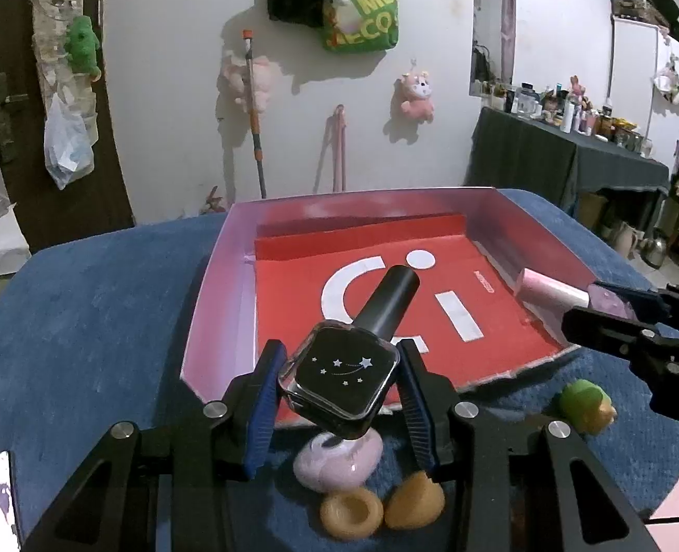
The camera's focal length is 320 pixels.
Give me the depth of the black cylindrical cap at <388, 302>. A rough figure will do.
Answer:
127 millimeters.
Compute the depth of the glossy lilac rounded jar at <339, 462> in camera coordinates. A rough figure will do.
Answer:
148 millimeters.
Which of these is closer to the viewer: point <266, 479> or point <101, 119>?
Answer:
Point <266, 479>.
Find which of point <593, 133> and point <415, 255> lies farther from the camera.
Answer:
Point <593, 133>.
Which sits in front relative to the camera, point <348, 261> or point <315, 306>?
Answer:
Point <315, 306>.
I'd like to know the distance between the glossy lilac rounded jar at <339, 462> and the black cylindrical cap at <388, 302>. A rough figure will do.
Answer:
92 millimeters.
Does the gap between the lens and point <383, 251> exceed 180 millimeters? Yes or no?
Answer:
Yes.
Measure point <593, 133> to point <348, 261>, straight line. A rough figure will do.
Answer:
1846 millimeters.
